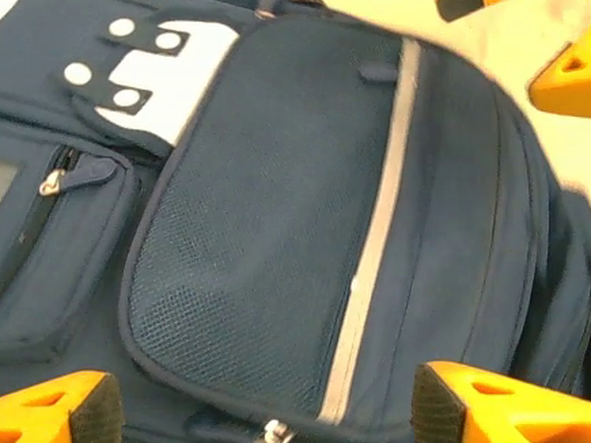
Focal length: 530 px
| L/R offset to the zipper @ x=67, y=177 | 0.098 metres to the left |
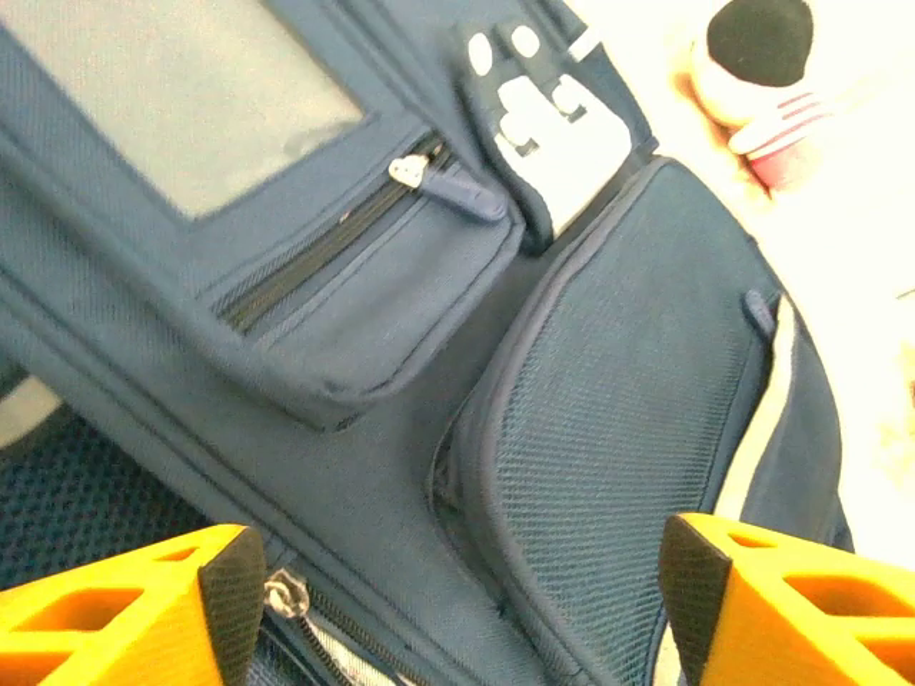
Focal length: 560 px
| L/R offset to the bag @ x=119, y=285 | 0.073 metres to the left |
